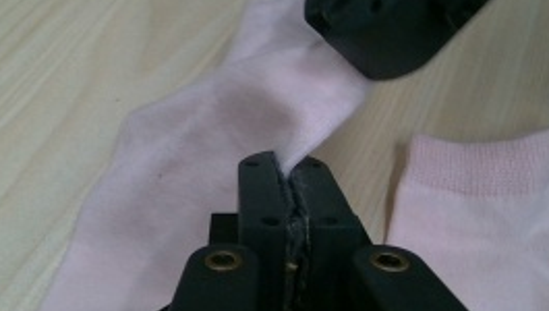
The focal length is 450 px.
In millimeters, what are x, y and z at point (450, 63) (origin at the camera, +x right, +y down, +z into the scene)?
(74, -39, 198)

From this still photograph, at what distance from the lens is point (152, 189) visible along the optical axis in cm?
13.1

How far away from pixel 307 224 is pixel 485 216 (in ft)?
0.326

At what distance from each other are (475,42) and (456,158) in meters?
0.075

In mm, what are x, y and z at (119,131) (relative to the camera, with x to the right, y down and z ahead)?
(-57, -9, 160)

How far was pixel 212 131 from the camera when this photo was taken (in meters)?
0.131

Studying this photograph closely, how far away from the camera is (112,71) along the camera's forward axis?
173mm

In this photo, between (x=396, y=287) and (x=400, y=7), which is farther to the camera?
(x=400, y=7)

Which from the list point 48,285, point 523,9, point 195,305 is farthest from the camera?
point 523,9

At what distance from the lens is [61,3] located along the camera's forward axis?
0.618ft

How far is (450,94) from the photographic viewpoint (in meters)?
0.189

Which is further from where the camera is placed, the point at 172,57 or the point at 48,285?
the point at 172,57

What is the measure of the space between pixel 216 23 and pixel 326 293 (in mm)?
143

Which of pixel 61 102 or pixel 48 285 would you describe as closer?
pixel 48 285

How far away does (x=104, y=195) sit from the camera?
5.15 inches

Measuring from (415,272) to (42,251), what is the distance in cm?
11.5

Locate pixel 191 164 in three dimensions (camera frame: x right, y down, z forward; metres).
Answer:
(-0.025, 0.003, 0.133)

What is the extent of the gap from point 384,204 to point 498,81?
0.082 m

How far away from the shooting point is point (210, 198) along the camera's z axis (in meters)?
0.132

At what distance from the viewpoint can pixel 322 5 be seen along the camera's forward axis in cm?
9.5

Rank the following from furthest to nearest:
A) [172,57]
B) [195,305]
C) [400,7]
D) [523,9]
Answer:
[523,9] > [172,57] > [400,7] > [195,305]

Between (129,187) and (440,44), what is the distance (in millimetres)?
91

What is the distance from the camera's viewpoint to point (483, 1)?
8.9cm
